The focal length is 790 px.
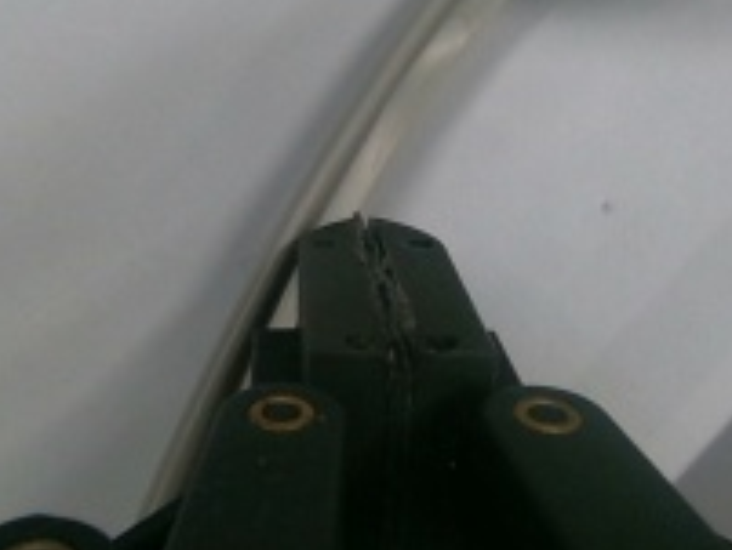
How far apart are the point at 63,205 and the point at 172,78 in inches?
1.13

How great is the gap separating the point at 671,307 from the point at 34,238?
0.10 m

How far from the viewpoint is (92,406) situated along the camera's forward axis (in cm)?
11.5

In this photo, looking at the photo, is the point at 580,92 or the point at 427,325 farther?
the point at 580,92

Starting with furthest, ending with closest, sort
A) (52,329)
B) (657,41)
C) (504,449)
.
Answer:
(657,41), (52,329), (504,449)

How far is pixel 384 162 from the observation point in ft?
0.42

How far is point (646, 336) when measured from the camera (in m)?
0.12

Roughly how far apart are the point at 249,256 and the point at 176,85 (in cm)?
3.4

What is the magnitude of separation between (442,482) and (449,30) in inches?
3.35

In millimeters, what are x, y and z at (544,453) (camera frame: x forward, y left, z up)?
(70, -15, -15)

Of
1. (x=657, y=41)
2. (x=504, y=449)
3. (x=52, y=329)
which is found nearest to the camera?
(x=504, y=449)

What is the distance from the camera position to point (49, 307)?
11.8 cm

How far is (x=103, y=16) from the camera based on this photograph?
0.441ft

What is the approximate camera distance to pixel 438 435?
0.264 ft

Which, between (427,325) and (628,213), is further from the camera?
(628,213)

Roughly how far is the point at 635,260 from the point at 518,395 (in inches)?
2.29

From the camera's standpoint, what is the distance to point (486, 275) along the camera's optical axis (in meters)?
0.12

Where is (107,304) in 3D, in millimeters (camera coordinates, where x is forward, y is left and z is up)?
(119, 40, -4)

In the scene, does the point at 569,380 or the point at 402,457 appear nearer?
the point at 402,457

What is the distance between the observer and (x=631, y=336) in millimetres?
124

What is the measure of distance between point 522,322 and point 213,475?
0.07 m

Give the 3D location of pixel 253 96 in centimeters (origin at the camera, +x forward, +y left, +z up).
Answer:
(13.2, 1.9, 3.0)

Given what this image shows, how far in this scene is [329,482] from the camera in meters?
0.07
